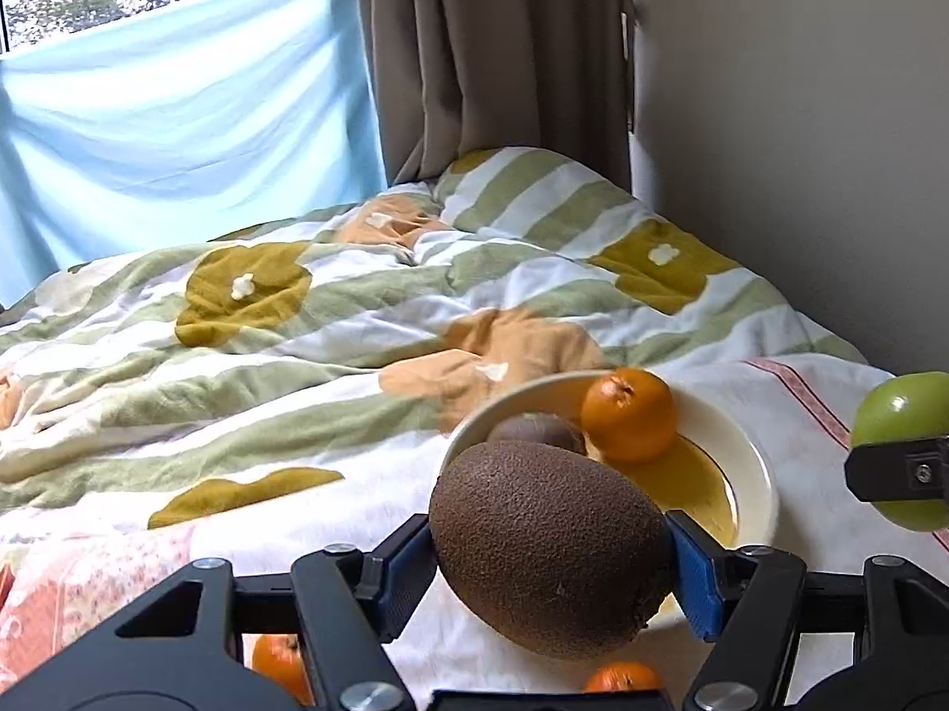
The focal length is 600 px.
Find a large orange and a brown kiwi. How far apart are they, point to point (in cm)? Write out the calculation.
Large orange: pixel (628, 409), depth ≈ 35.4 cm
Brown kiwi: pixel (547, 544), depth ≈ 12.0 cm
Difference across the image ≈ 5.1 cm
Depth difference = 35.4 - 12.0 = 23.4 cm
Straight-line distance = sqrt(difference across the image^2 + depth difference^2) = sqrt(5.1^2 + 23.4^2) = 23.9 cm
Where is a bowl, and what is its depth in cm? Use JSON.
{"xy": [712, 475], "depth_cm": 36.2}
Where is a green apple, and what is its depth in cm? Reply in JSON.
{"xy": [922, 402], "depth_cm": 16.5}
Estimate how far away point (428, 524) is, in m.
0.14
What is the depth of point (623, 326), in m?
0.80
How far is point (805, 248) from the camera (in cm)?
100.7
